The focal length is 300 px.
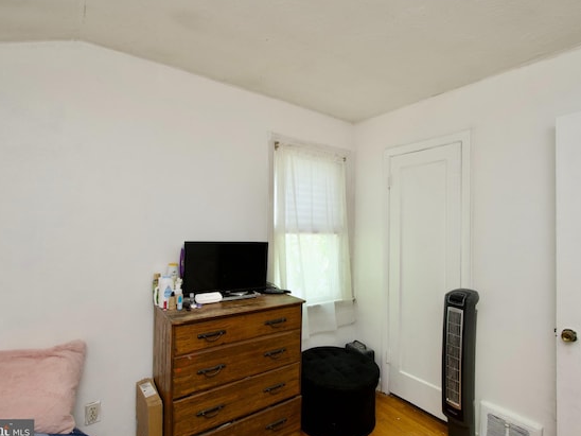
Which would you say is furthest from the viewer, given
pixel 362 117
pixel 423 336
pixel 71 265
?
pixel 362 117

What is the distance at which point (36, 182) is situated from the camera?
1.66 meters

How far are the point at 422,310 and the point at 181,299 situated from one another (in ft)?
6.04

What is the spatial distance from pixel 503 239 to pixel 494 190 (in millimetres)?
332

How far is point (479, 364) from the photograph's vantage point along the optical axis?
204 centimetres

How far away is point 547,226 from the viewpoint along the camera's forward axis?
174cm

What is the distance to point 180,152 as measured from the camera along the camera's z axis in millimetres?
2084

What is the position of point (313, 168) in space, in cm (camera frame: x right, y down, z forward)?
(21, -45, 269)

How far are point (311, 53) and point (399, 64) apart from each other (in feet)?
1.89

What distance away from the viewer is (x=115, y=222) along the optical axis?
1.85 m

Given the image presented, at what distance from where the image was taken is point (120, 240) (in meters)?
1.87

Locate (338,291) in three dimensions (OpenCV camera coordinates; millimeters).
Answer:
(459, 687, 2805)

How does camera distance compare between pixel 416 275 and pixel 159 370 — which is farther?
pixel 416 275

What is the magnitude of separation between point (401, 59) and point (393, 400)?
8.77ft

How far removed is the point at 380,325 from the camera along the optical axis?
8.93ft

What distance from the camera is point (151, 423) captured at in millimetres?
1588

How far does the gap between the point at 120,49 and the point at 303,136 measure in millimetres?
1440

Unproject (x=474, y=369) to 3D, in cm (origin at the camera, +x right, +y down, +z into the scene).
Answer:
(124, 102, 198)

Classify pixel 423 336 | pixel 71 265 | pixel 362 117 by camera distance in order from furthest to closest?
1. pixel 362 117
2. pixel 423 336
3. pixel 71 265

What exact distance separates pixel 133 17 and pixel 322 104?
4.96 ft

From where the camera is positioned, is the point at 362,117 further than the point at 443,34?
Yes

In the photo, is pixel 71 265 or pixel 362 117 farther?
pixel 362 117

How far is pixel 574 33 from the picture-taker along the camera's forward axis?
4.97 feet
